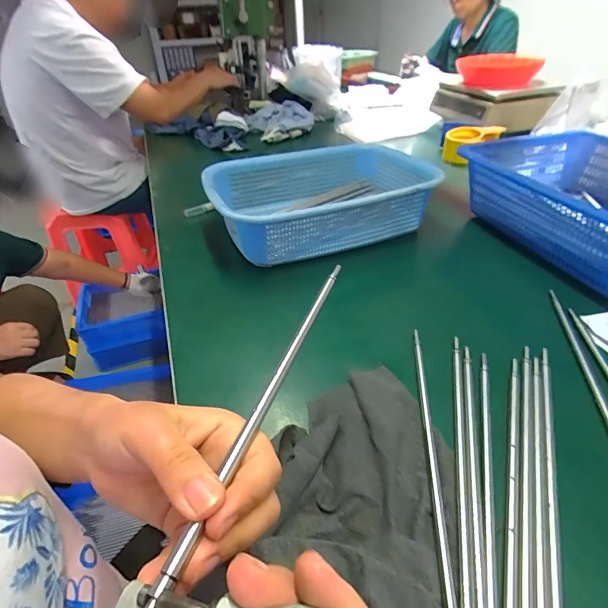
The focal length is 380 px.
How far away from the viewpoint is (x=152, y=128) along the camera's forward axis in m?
1.020

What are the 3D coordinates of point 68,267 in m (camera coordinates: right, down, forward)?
(-0.684, -0.105, 1.116)

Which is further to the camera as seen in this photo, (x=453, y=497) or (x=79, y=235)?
(x=79, y=235)

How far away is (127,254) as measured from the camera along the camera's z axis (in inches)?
54.03

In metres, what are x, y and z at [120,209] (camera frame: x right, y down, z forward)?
(-0.611, -0.316, 1.277)

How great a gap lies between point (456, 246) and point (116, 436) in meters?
0.579

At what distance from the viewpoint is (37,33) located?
881 millimetres

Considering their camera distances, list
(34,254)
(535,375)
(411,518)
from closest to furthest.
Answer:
(411,518) → (535,375) → (34,254)

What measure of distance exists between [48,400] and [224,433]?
0.151 metres

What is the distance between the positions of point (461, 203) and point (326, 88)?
0.578 meters

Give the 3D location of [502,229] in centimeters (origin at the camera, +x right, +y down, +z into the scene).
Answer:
(29.6, -11.2, 57.3)

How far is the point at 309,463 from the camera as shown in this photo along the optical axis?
0.951 feet

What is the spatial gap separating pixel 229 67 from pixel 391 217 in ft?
2.836

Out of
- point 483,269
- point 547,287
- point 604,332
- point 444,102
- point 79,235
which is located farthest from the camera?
point 79,235

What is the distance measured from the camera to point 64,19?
0.860 meters

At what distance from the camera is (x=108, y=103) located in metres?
0.971

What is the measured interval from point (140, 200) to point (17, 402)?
1.117 meters

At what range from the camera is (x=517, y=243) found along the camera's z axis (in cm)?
55.4

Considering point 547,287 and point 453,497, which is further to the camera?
point 547,287

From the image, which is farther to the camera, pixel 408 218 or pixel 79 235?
pixel 79 235

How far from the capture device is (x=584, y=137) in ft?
2.046

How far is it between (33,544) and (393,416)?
10.03 inches

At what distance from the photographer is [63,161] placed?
1069 millimetres
